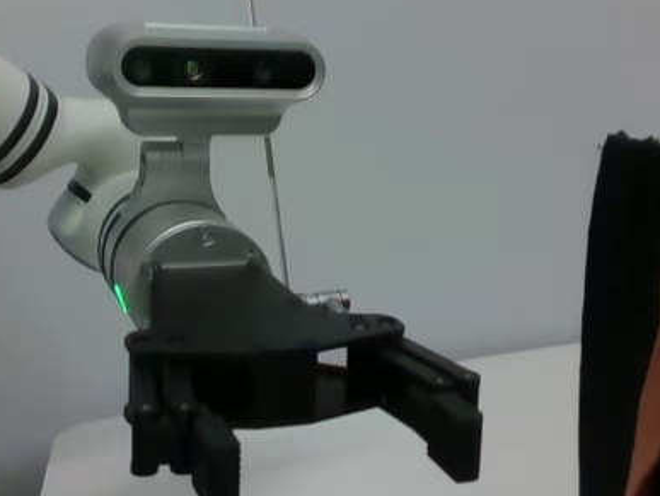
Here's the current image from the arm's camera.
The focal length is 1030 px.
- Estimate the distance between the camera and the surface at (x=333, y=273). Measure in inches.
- about 33.1 inches
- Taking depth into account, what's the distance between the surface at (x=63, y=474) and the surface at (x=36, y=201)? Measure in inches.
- about 8.5 inches
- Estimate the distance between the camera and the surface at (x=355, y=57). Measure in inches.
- about 32.3 inches
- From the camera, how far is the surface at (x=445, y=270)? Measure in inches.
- about 33.8 inches
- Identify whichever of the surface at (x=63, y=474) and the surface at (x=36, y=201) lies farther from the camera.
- the surface at (x=36, y=201)
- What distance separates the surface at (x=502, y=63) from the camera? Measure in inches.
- about 33.3 inches
